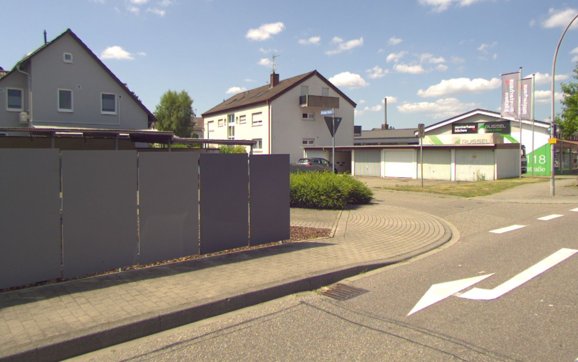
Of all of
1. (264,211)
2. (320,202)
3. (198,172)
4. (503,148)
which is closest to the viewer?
(198,172)

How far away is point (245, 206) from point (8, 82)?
24976mm

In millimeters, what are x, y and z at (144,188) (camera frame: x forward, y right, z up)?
(5107, -1859, -97)

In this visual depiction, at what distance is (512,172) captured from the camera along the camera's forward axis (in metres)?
28.8

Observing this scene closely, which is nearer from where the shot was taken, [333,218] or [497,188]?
[333,218]

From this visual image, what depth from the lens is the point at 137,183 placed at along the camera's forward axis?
198 inches

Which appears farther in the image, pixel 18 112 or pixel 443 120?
pixel 443 120

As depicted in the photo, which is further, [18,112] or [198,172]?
[18,112]

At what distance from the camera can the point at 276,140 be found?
4160 cm

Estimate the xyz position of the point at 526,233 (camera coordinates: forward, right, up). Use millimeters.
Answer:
(8603, 4827, -1021)

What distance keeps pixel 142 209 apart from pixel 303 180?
7.80m

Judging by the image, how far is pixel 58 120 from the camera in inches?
960

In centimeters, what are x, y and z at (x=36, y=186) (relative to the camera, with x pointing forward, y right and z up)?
(424, -274, -6)

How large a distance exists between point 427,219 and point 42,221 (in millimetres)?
8427

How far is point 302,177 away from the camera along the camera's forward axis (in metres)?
12.8

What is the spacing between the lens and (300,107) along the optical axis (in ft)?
141

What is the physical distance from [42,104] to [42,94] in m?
0.61

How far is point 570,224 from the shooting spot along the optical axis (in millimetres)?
9868

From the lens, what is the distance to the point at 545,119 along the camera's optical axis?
1468 inches

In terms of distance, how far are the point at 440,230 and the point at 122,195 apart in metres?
6.50

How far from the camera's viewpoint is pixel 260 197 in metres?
6.47

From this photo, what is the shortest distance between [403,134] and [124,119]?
4712 cm

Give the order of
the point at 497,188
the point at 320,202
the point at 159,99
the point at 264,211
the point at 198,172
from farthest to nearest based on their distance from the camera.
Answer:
the point at 159,99 → the point at 497,188 → the point at 320,202 → the point at 264,211 → the point at 198,172
